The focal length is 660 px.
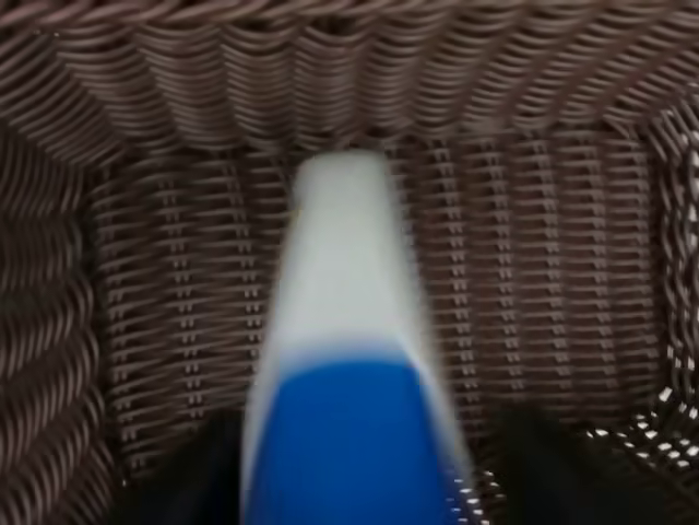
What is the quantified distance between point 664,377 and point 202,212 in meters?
0.21

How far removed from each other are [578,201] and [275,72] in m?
0.14

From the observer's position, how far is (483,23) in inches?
7.49

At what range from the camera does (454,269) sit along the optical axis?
27.3 centimetres

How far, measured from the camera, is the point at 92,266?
0.789ft

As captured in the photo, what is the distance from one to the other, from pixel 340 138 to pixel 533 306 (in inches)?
4.31

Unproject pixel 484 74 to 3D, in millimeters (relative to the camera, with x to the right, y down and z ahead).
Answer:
(43, -64, 222)

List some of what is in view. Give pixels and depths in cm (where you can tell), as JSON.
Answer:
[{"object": "dark brown basket", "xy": [165, 275], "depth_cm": 24.8}, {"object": "blue-capped white bottle", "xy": [344, 275]}]

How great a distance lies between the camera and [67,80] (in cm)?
19.1

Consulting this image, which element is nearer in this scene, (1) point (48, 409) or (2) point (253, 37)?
(2) point (253, 37)

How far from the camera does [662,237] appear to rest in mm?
284

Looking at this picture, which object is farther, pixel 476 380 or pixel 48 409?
pixel 476 380

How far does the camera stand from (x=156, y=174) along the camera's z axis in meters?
0.24

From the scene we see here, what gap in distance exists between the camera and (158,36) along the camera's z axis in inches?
7.02

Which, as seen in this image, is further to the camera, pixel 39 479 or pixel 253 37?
pixel 39 479

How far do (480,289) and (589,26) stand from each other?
0.11m

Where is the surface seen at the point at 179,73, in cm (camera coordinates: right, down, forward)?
(-5.2, -5.7, 19.8)

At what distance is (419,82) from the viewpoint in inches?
8.71
